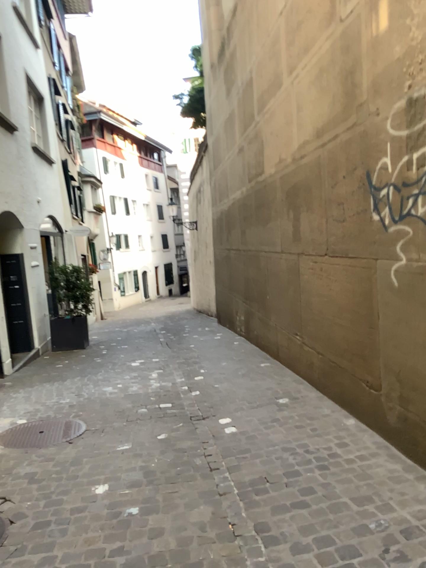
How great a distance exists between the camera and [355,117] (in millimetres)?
3219

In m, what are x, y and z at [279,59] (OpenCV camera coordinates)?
(0.71, -2.30, 4.99)

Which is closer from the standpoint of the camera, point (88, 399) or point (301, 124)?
point (301, 124)

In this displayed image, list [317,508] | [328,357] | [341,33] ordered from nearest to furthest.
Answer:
[317,508] < [341,33] < [328,357]

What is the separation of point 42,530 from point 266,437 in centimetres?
160

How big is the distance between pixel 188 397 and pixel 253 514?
2.23 m

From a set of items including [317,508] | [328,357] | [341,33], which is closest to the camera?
[317,508]

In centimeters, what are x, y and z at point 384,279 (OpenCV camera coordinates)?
(110, 1, 302)

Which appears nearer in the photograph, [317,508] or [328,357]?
[317,508]

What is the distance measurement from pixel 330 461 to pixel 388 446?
0.42 metres

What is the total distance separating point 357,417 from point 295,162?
2.47 m

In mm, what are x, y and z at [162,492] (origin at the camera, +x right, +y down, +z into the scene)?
(-284, 1219, 2686)

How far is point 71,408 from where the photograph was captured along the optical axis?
4.53 metres

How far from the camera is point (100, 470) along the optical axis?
3047 mm

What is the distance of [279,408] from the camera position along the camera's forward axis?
3.98m

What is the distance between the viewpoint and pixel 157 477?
9.47ft

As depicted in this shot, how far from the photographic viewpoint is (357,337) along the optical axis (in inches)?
137

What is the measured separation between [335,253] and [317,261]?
48cm

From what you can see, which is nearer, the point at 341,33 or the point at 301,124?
the point at 341,33

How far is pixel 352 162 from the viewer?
10.8 ft

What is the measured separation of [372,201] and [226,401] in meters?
2.29

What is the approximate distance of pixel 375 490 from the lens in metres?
2.48

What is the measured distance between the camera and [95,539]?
2.27m
